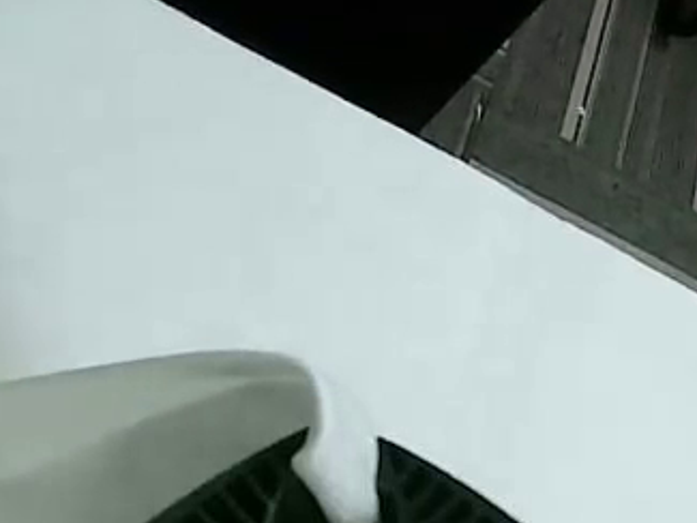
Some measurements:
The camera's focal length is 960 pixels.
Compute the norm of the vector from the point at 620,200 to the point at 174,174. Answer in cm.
117.4 cm
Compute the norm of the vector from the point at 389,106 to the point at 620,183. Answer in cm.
44.0 cm
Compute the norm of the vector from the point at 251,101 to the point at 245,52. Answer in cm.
2.2 cm
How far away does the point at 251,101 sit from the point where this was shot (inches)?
14.8 in
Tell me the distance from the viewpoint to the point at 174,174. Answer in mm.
350 mm
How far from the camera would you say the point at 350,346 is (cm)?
34.4 cm
